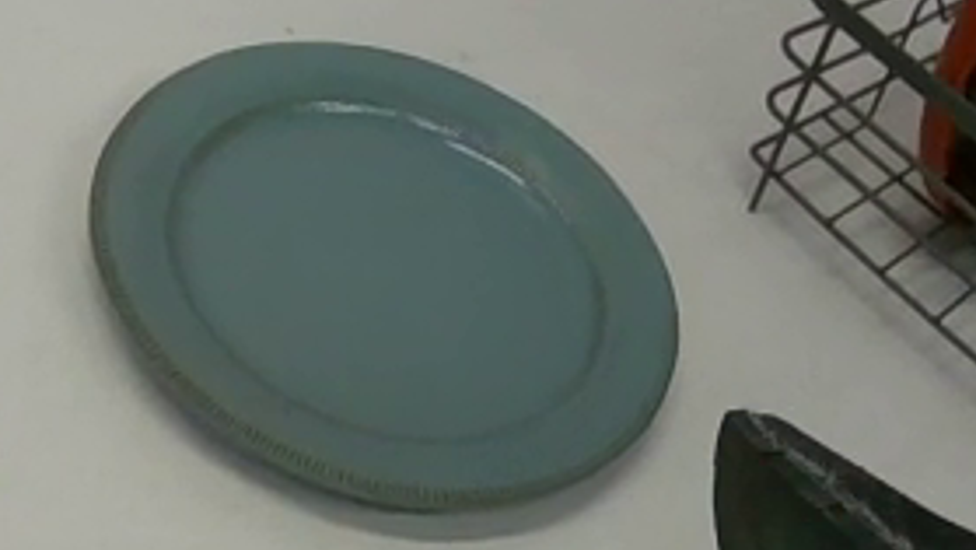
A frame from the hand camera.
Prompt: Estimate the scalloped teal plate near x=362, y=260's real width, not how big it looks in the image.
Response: Side to side, the width of the scalloped teal plate near x=362, y=260 is about 215 mm.

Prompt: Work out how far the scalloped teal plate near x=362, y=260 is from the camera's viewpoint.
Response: The camera sees the scalloped teal plate near x=362, y=260 at a depth of 503 mm.

